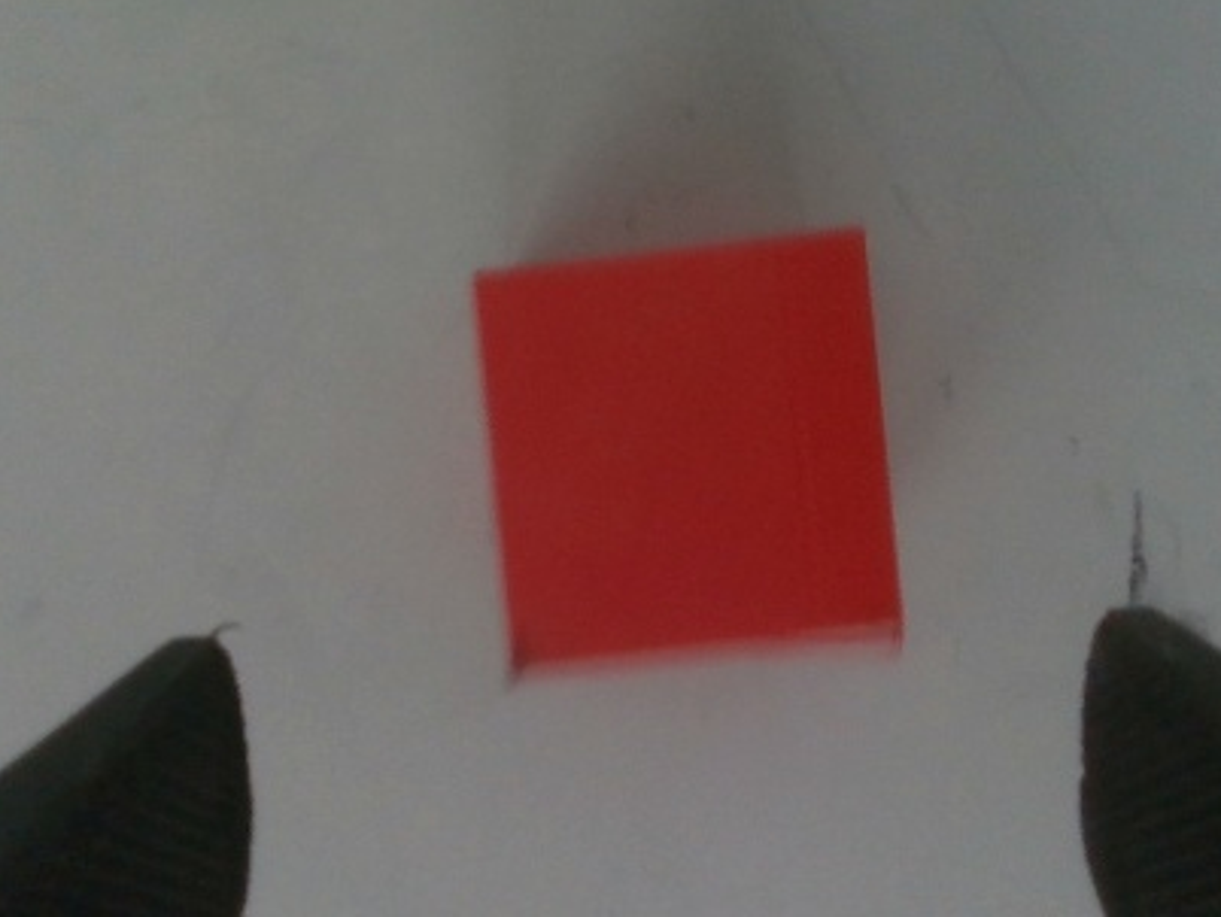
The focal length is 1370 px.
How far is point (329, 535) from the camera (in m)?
0.223
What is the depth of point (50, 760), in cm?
9.3
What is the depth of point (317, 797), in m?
0.224
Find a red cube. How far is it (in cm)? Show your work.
Pixel: (678, 365)
Endpoints: (668, 254), (707, 644)
Apparent size = √((707 - 668)² + (644 - 254)²) = 392 px
Actual size ≈ 5.1 cm
Distance from the camera = focal length · actual size / apparent size = 1370 · 5.1 / 392 = 17.8 cm
